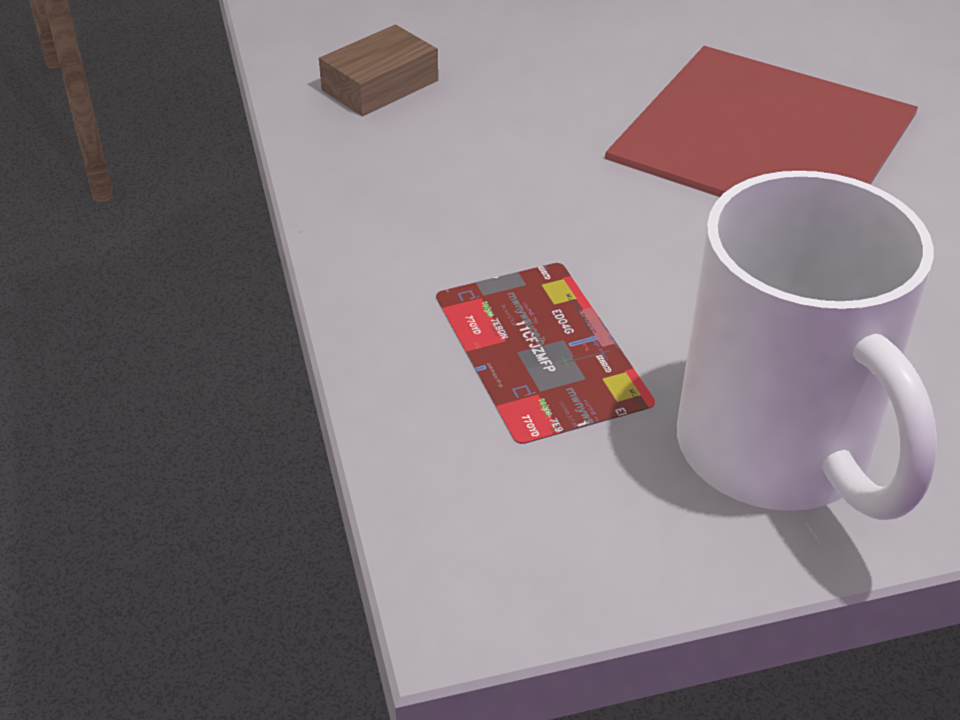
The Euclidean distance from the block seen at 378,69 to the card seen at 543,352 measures 19cm.
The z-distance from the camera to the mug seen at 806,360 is 38cm.
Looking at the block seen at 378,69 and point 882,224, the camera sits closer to point 882,224.
